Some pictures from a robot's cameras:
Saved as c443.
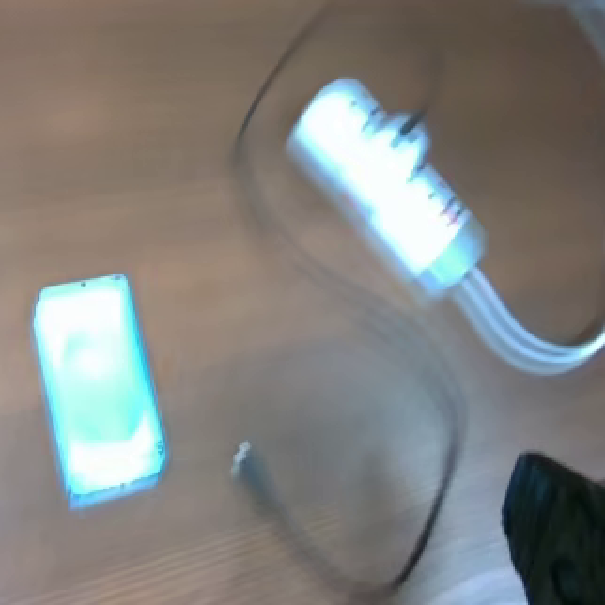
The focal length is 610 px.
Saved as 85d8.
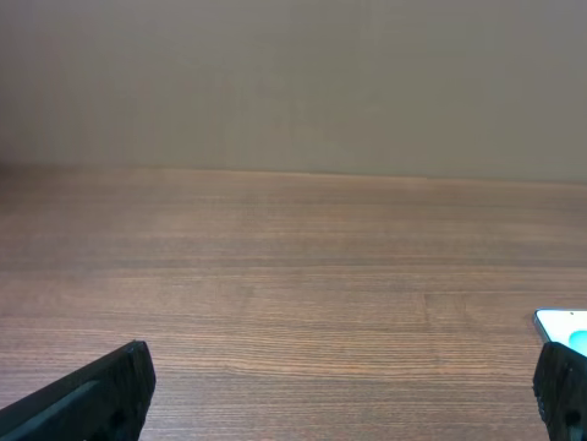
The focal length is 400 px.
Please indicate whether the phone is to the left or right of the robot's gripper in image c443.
left

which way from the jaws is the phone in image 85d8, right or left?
right

